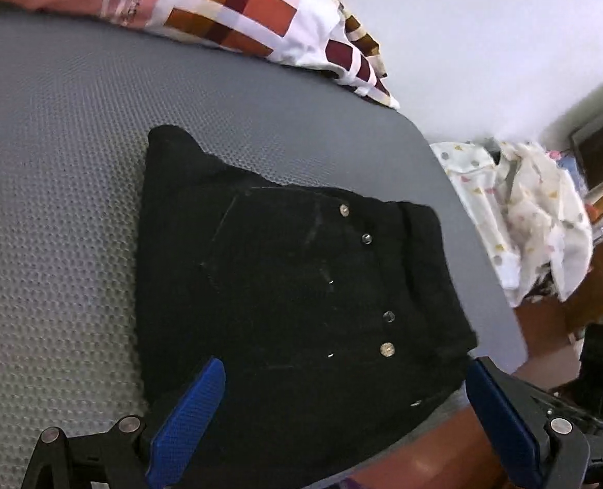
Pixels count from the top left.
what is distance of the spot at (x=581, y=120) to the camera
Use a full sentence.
In camera coordinates, the spot at (x=581, y=120) has a depth of 907 mm.
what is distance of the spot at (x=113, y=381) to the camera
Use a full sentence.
In camera coordinates, the spot at (x=113, y=381) has a depth of 137 mm.
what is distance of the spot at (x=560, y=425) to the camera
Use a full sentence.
In camera coordinates, the spot at (x=560, y=425) has a depth of 52 mm.
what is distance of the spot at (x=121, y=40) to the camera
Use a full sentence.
In camera coordinates, the spot at (x=121, y=40) has a depth of 278 mm.
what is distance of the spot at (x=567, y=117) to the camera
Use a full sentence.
In camera coordinates, the spot at (x=567, y=117) has a depth of 890 mm.
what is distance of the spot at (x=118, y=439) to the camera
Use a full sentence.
In camera coordinates, the spot at (x=118, y=439) has a depth of 61 mm.
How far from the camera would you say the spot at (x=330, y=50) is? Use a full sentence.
Looking through the camera, the spot at (x=330, y=50) is about 451 mm away.
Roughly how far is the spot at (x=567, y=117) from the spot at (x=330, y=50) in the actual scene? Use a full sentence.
In the real scene, the spot at (x=567, y=117) and the spot at (x=330, y=50) are separated by 1140 mm, point to point.
